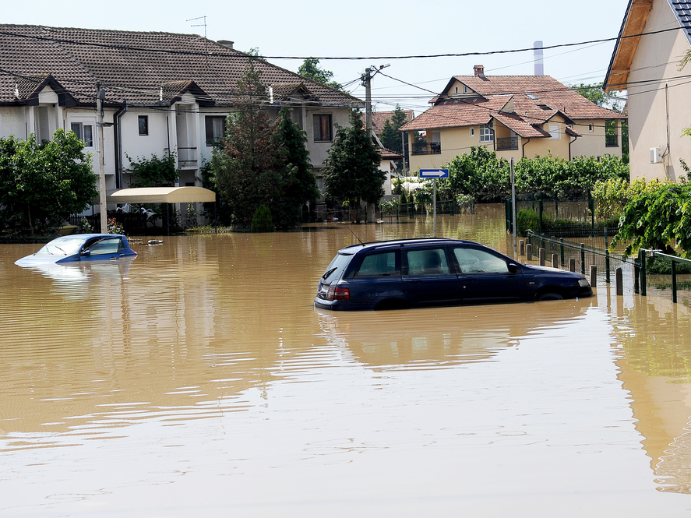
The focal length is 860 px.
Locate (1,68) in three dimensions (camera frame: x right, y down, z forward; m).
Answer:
(-18.65, -10.29, 46.67)

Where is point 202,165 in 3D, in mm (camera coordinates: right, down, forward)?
(-8437, -5502, 50812)

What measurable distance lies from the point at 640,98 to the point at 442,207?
25.6 m

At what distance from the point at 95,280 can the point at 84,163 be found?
2050cm

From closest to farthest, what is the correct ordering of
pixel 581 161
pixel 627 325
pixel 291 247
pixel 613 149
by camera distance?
pixel 627 325
pixel 291 247
pixel 581 161
pixel 613 149

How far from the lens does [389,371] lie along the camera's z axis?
10.5 meters

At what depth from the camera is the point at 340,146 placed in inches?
2013

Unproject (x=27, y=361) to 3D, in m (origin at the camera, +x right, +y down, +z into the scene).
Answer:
(-4.33, 1.40, 11.73)

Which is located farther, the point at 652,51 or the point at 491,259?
the point at 652,51

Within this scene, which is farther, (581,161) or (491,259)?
(581,161)

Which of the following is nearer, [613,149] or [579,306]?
[579,306]

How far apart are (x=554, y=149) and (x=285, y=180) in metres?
31.7

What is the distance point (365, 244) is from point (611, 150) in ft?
213

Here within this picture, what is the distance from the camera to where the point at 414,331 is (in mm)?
13251

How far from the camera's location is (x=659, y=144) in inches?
1144

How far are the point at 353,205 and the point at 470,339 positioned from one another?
40563 mm

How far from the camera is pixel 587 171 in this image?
55.0 meters

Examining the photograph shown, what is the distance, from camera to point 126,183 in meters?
48.2

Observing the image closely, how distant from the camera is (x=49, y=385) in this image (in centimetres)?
1011

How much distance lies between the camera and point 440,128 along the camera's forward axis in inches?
2884

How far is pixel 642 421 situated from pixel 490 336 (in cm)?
485

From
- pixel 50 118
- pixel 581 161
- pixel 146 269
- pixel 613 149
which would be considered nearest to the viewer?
pixel 146 269

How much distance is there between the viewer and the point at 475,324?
1380 cm
